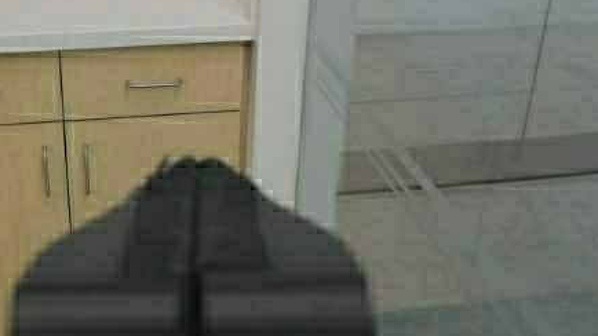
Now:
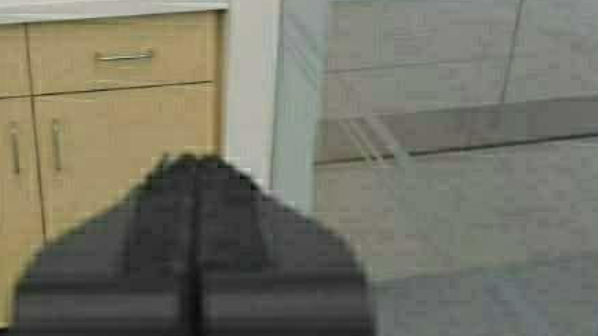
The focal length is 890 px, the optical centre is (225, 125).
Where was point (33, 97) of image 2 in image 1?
[65, 122]
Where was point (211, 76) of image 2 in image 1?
[239, 106]
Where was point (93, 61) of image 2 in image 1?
[124, 88]
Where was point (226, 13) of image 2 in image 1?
[254, 45]
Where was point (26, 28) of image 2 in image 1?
[60, 55]
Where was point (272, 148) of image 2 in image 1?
[298, 177]
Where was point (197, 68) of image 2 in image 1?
[226, 97]
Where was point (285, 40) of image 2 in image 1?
[313, 71]
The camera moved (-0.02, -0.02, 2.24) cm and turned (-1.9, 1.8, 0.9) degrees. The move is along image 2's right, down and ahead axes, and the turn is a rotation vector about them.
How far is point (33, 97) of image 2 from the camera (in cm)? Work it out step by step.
Match in image 1: (65, 122)
Lens distortion: small
Corrected for the turn = (65, 122) rotated by (1.9, -1.8, -0.9) degrees = (36, 95)
Disparity in x = 36 − 33 = 3 px, too small to triangulate
Estimated depth ≈ 155.7 cm
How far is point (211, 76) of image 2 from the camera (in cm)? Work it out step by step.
Match in image 1: (239, 106)
Lens distortion: small
Corrected for the turn = (239, 106) rotated by (1.9, -1.8, -0.9) degrees = (211, 76)
Disparity in x = 211 − 211 = 0 px, too small to triangulate
Estimated depth ≈ 160.2 cm
